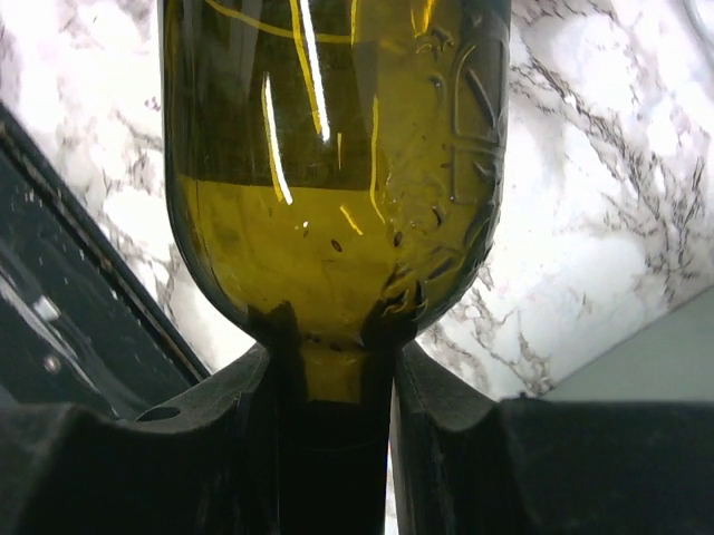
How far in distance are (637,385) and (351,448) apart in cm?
22.9

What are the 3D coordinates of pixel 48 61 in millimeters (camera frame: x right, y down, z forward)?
(-205, -137, 284)

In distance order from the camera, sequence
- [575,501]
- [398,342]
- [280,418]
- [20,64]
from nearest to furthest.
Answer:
[575,501], [398,342], [280,418], [20,64]

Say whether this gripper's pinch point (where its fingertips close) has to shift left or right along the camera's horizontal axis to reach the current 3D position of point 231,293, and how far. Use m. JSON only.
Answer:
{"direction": "left", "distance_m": 0.018}

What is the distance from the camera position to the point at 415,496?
0.083m

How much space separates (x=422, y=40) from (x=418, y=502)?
0.079 m

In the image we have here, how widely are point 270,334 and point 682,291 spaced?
319mm

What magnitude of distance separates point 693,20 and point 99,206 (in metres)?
0.400

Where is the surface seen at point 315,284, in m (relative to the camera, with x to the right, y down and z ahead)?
(-0.008, 0.002, 0.077)

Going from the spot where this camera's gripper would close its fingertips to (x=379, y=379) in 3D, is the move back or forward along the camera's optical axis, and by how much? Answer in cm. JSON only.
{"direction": "back", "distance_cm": 5.6}

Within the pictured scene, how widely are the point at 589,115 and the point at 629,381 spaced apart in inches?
6.58

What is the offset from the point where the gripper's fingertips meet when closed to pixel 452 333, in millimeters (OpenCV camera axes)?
(71, 25, 162)

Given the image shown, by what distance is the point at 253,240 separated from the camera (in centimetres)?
7.5

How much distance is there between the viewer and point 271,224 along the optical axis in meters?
0.073

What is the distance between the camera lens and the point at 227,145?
0.071 metres

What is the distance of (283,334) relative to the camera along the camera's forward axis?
83 mm

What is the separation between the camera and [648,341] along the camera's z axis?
0.283m

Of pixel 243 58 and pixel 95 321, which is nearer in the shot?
pixel 243 58

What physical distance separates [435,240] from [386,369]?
0.031 m

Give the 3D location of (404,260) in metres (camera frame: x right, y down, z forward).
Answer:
(0.008, -0.002, 0.077)

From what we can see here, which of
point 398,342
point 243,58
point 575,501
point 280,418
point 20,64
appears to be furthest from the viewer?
point 20,64

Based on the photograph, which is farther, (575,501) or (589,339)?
(589,339)

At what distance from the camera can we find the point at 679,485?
30 millimetres

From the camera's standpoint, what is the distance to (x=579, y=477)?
1.19 inches

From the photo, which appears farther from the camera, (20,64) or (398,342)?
(20,64)

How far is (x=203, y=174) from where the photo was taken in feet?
0.245

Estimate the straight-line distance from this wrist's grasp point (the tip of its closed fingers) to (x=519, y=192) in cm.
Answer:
19.1
